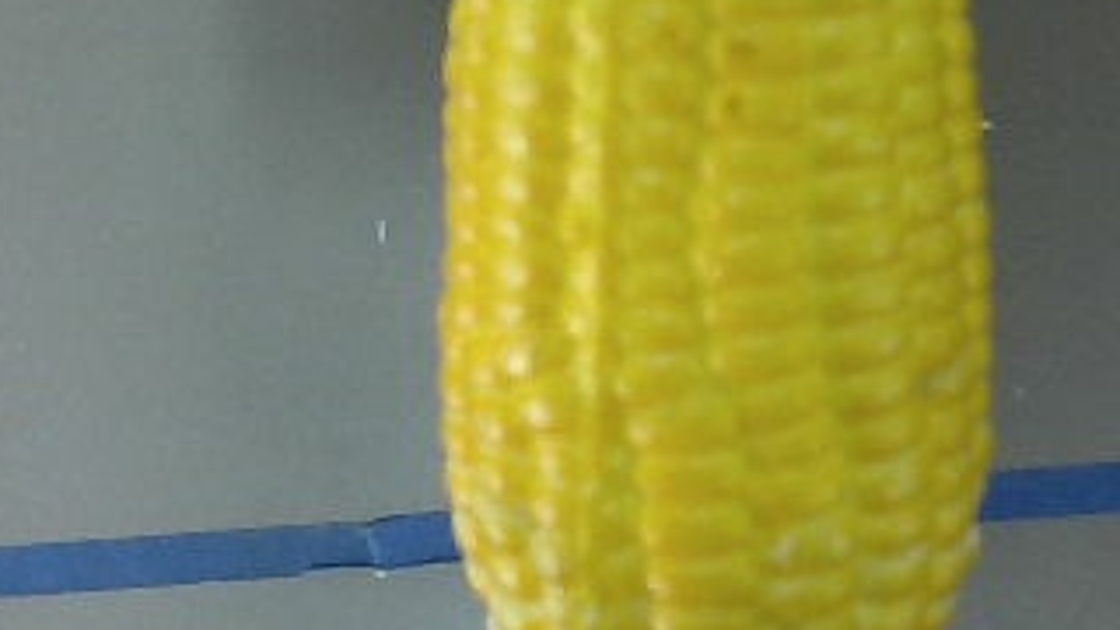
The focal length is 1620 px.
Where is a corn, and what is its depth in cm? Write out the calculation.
Pixel: (715, 313)
Opposite edges: (449, 175), (981, 175)
Span in pixels = 981 - 449 = 532 px
Real span ≈ 4.2 cm
Distance = focal length · real span / span in pixels = 1620 · 4.2 / 532 = 12.8 cm
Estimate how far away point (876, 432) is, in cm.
12.2
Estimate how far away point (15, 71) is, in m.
0.284
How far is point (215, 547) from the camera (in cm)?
30.1
